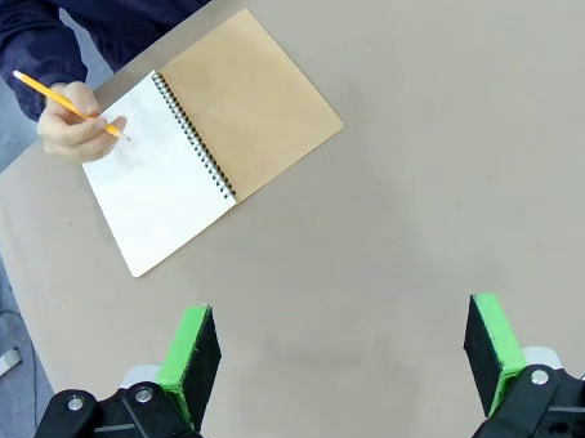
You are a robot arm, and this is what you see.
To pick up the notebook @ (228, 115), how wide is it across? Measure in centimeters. approx. 28.0cm
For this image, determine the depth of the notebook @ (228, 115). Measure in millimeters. approx. 514mm
